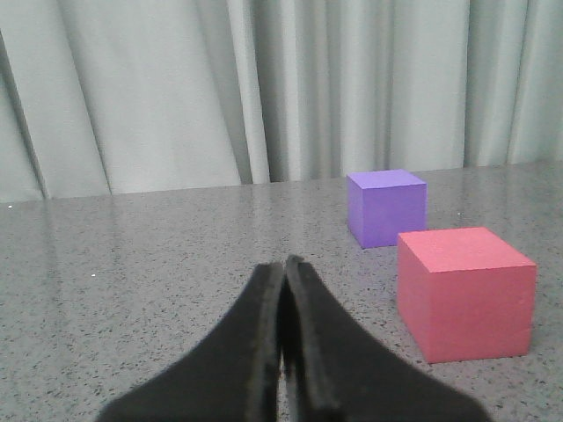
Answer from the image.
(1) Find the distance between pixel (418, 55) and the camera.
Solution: 64.1 cm
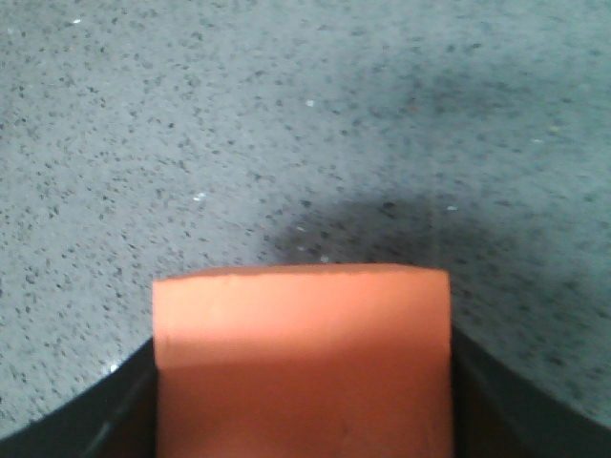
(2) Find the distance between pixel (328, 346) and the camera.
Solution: 9.0 cm
